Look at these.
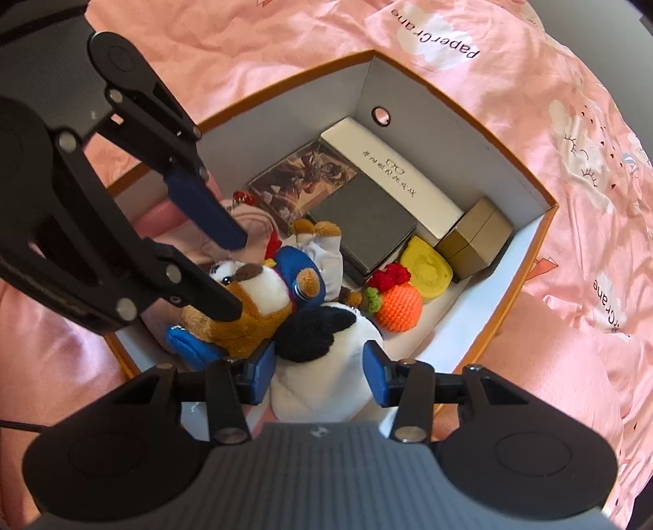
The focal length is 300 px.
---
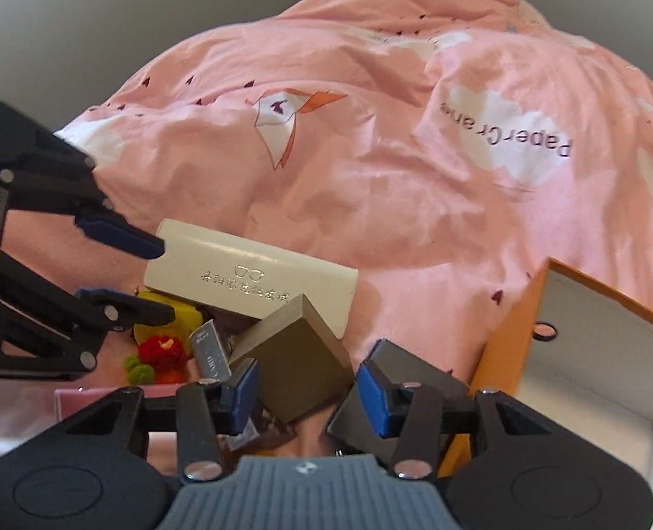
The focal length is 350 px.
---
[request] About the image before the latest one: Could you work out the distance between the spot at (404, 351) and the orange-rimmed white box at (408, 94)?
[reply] Roughly 25.8 centimeters in a straight line.
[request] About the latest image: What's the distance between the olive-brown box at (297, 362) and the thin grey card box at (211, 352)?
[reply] Approximately 6.0 centimeters.
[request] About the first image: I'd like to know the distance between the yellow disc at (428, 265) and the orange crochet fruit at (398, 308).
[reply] I'd say 5.7 centimeters.
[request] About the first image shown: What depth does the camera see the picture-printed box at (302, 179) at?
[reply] 28.4 centimeters, roughly.
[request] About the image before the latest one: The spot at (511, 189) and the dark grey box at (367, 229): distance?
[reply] Estimated: 16.0 centimeters.
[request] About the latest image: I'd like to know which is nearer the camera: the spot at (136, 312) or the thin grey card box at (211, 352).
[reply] That's the spot at (136, 312).
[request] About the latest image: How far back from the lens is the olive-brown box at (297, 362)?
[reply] Roughly 21.0 centimeters from the viewpoint.
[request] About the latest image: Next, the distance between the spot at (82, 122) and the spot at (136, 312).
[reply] Just about 30.5 centimeters.
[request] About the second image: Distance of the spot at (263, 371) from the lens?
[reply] That's 21.0 centimeters.
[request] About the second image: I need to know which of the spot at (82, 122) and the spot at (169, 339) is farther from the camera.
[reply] The spot at (82, 122) is deeper.
